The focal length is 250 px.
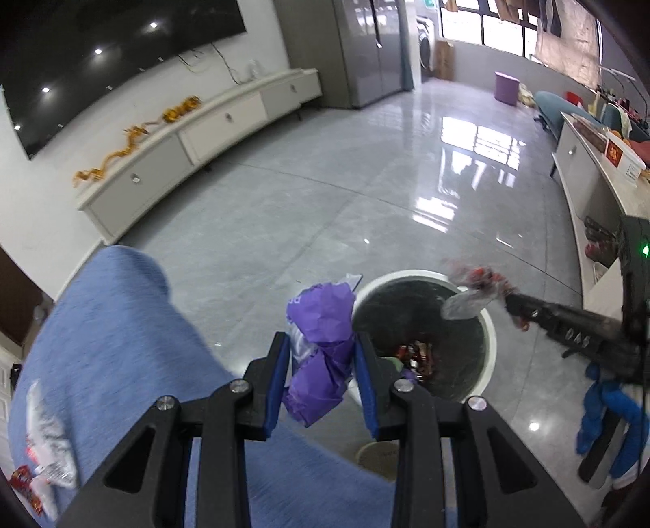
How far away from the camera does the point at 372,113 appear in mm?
1579

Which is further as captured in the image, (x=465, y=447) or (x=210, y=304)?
(x=210, y=304)

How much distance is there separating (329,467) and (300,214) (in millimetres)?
882

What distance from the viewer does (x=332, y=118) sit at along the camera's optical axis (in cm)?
159.0

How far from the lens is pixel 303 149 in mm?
1310

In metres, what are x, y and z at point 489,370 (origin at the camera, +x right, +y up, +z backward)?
(0.241, -0.140, -0.280)

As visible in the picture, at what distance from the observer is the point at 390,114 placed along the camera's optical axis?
1536 millimetres

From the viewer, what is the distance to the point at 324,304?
11.2 cm

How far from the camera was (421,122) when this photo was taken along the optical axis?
4.607ft

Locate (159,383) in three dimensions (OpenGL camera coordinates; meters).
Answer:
(-0.119, -0.080, -0.140)

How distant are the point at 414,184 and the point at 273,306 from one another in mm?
763

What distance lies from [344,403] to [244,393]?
1.739 feet

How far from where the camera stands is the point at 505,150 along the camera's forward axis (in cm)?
110.8

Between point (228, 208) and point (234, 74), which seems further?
point (234, 74)

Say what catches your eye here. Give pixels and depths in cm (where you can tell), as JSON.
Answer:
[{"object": "white-rimmed trash bin", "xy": [489, 325], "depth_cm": 31.8}, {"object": "blue-covered table", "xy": [113, 345], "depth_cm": 16.0}, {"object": "counter", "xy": [588, 195]}, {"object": "crumpled purple wrapper", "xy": [321, 325], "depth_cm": 10.9}, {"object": "grey tiled floor", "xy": [325, 195], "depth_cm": 100.2}, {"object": "white TV cabinet", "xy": [195, 138], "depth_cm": 108.9}]

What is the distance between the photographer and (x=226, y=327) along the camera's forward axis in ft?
2.31

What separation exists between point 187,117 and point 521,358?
5.708 feet

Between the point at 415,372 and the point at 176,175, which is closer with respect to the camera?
the point at 415,372
